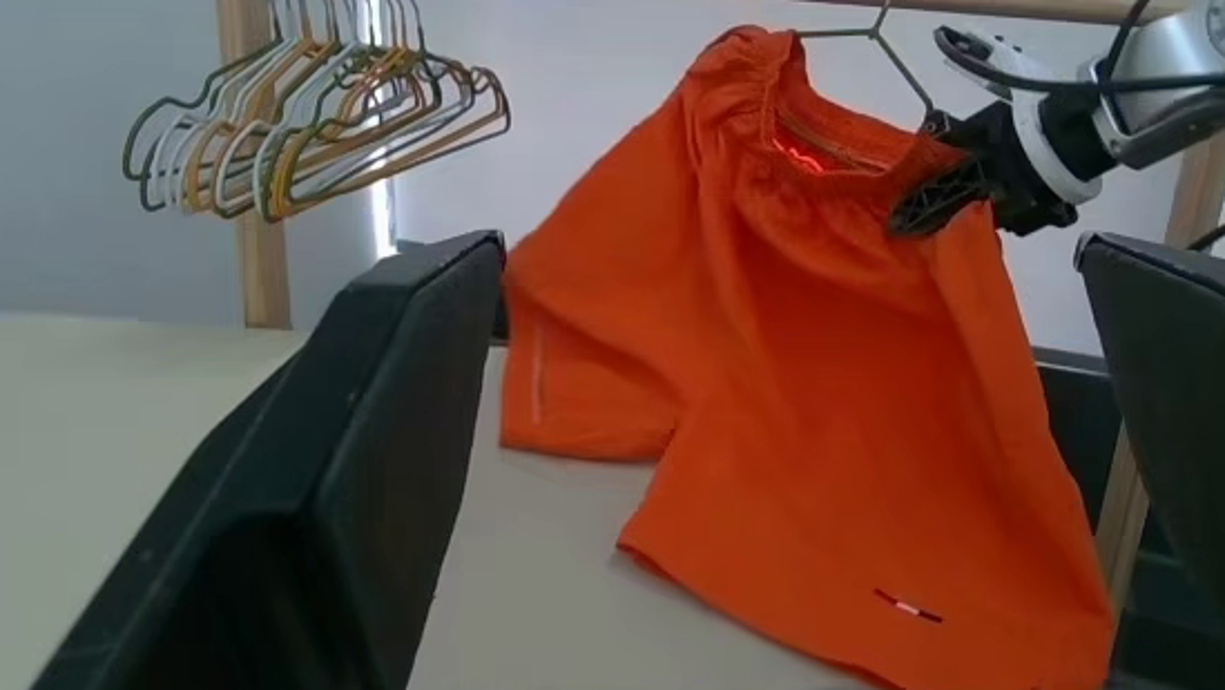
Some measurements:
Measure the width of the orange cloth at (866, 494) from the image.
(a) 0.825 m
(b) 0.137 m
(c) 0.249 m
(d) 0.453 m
c
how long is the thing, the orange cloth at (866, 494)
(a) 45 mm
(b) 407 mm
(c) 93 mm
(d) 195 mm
b
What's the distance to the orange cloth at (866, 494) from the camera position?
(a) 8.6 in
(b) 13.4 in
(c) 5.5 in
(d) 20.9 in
d
